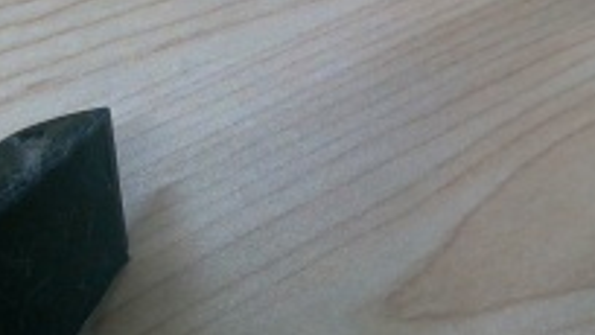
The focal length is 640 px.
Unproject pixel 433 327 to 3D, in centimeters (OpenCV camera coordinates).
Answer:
(2.0, 2.3, 9.2)

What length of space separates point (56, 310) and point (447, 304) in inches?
2.03

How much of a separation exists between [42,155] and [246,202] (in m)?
0.034

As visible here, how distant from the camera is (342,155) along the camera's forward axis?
0.102 meters

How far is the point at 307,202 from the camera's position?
0.100 meters

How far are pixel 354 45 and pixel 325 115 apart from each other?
0.014 metres

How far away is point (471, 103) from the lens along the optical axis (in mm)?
103

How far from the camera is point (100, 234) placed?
0.085 m

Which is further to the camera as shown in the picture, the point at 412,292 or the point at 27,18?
the point at 27,18

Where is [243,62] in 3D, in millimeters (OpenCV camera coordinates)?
(-9, -18, 110)

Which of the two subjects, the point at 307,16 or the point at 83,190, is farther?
the point at 307,16

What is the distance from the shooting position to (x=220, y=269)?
9.8 centimetres

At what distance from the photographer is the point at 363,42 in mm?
109

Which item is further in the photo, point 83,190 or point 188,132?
point 188,132

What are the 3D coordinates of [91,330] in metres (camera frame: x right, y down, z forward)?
(-0.029, 0.023, 0.098)

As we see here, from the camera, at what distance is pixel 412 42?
10.8 centimetres

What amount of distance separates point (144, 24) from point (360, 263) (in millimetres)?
57

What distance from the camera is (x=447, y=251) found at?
0.312ft

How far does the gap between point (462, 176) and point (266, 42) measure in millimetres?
41

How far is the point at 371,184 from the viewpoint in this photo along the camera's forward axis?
100 mm
